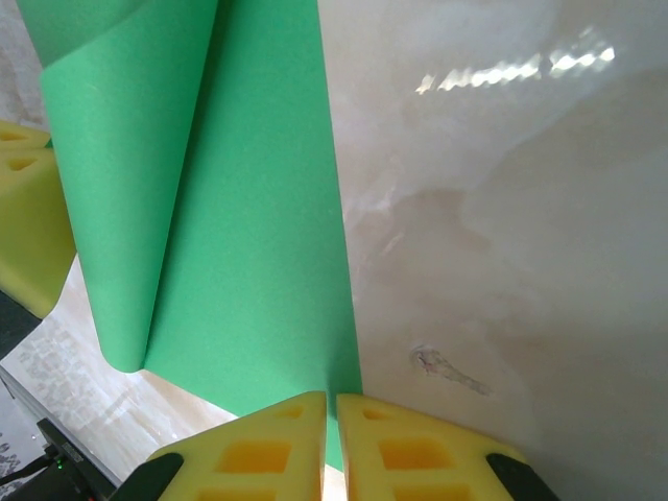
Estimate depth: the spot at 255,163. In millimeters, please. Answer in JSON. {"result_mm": 73}
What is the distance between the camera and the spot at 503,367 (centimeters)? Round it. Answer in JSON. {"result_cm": 6}
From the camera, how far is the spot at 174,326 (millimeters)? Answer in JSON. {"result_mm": 124}
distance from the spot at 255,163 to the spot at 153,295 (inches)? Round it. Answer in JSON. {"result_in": 2}
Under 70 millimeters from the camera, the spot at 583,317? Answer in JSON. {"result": true}
